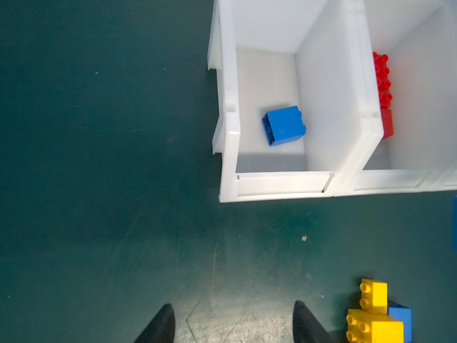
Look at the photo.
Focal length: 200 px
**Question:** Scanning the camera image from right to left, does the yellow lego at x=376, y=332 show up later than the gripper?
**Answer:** no

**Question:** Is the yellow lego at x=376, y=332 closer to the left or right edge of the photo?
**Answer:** right

